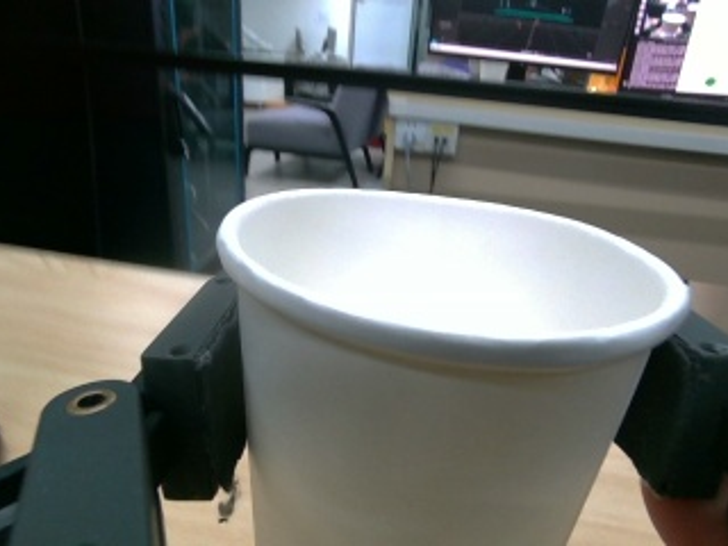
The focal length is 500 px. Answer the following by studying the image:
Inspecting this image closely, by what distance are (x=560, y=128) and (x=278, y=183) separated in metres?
2.248

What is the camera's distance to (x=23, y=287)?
368 millimetres

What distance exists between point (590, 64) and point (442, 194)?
2.213 feet

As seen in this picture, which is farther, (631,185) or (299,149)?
(299,149)

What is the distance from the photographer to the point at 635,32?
1484 millimetres

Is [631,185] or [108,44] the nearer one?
[108,44]

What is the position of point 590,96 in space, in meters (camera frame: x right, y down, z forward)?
(0.423, -0.329, 0.903)

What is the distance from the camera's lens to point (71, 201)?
4.209ft

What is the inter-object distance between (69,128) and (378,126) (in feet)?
9.041

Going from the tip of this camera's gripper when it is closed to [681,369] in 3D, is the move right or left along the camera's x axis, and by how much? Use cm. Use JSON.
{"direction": "right", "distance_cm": 3.4}

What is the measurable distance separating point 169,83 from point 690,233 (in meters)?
1.474

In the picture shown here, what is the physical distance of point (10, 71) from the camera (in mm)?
1191

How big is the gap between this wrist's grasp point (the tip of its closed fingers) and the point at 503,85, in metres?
0.935

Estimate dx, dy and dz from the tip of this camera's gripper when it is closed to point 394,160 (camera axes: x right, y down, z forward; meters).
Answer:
(0.075, -0.325, 1.274)

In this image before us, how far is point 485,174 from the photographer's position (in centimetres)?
136.0

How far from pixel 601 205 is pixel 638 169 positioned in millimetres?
128

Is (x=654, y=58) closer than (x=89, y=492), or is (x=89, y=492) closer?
(x=89, y=492)

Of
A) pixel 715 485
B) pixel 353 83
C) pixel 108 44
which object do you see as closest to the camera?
pixel 715 485

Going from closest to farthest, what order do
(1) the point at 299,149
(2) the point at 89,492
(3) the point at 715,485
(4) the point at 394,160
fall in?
(2) the point at 89,492
(3) the point at 715,485
(4) the point at 394,160
(1) the point at 299,149

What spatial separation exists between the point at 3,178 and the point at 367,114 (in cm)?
251.7

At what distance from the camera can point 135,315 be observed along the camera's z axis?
342mm

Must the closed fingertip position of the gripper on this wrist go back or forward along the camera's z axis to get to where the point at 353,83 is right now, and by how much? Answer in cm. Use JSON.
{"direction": "forward", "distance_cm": 86.4}

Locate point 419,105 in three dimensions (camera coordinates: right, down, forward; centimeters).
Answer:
(15.0, -44.7, 131.5)

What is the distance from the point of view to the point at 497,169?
1349 millimetres

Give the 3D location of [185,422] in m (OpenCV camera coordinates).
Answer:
(-0.025, 0.021, 0.071)

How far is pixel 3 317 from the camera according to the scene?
328mm

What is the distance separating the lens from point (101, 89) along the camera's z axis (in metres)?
1.202
